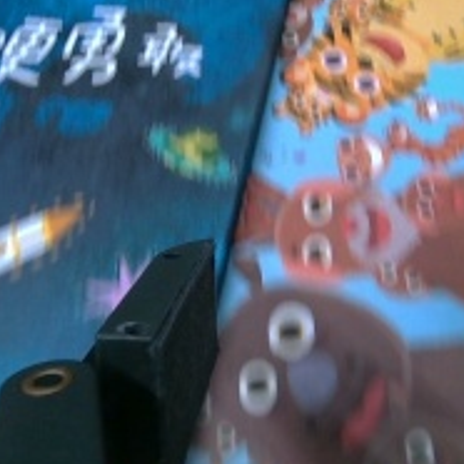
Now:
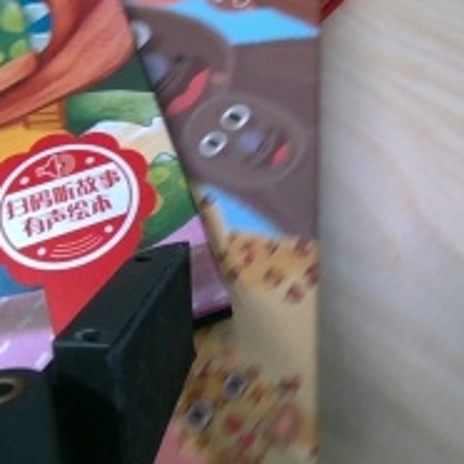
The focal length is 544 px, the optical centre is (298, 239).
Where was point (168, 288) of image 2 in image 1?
on the gripper
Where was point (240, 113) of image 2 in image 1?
[424, 446]
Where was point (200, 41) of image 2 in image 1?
[371, 338]
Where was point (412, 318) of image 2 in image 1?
out of view
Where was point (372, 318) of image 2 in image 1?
out of view
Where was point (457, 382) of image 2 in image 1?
out of view
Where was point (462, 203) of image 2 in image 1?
out of view
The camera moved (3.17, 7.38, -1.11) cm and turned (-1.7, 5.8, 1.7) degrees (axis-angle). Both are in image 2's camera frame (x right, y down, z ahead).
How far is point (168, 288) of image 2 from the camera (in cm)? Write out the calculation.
Match in image 1: it moves with the camera, so can't triangulate
Depth: about 7.9 cm
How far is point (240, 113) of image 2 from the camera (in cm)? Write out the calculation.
Match in image 1: (424, 446)
Lens distortion: small
Without the rotation = (424, 446) rotated by (1.7, -5.8, -1.7) degrees = (372, 421)
Shift in y = 421 - 113 = 308 px
Pixels from centre = 421 - 239 = 182 px
Depth = (focal length * move down - pixels from centre * move ahead) / shift = (544 * 7.38 - 182 * (-1.11)) / 308 = (4014.72 - (-202.02)) / 308 = 4216.74 / 308 = 13.7 cm
